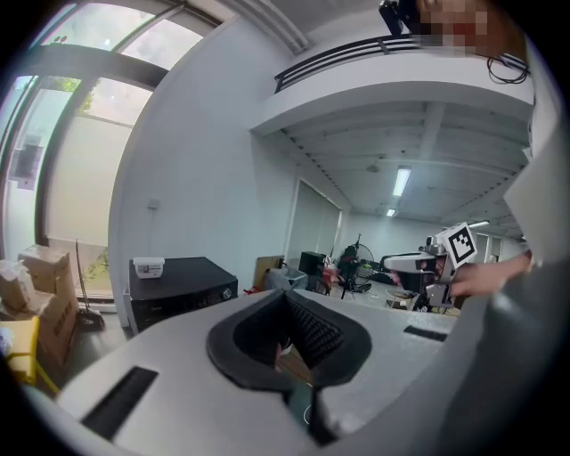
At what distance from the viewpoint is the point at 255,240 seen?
6.251 ft

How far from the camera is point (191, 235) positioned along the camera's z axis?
3.951 feet

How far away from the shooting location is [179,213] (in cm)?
109.1

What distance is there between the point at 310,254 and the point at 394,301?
79.60 inches

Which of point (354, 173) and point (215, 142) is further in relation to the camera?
point (354, 173)

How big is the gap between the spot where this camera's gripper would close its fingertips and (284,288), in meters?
1.947

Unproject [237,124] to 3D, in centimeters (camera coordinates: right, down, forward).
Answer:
(-60.7, -125.0, 139.2)

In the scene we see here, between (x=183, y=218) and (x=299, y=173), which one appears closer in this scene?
(x=183, y=218)

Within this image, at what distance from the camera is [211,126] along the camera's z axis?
3.824 feet

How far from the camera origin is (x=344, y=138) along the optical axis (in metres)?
1.739

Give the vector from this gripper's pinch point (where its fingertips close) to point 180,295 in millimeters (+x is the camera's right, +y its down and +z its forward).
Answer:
(-502, 278, 381)

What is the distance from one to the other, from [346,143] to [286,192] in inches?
51.09

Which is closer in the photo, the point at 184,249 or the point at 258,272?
the point at 184,249

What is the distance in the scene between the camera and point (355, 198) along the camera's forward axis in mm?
4537

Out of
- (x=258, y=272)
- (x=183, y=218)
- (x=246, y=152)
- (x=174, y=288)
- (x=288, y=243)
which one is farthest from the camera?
(x=288, y=243)

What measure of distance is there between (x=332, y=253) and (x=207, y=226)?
5170 mm

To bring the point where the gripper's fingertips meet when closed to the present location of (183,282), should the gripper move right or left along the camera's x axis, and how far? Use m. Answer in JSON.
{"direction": "left", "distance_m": 0.561}

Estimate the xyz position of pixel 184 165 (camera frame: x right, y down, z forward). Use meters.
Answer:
(-0.977, -0.573, 1.056)

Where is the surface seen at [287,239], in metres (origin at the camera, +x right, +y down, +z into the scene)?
(0.019, 0.270, 2.478)

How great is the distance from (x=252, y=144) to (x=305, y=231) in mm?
2317

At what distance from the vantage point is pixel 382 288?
3.963m

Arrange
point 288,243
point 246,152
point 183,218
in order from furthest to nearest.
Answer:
point 288,243, point 246,152, point 183,218

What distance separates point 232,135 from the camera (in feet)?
4.523

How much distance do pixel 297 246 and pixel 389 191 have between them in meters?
2.974

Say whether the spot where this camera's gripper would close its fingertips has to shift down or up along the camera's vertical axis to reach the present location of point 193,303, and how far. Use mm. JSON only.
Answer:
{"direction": "down", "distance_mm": 346}

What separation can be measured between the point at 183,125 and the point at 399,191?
3.518m

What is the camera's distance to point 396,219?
4.993 meters
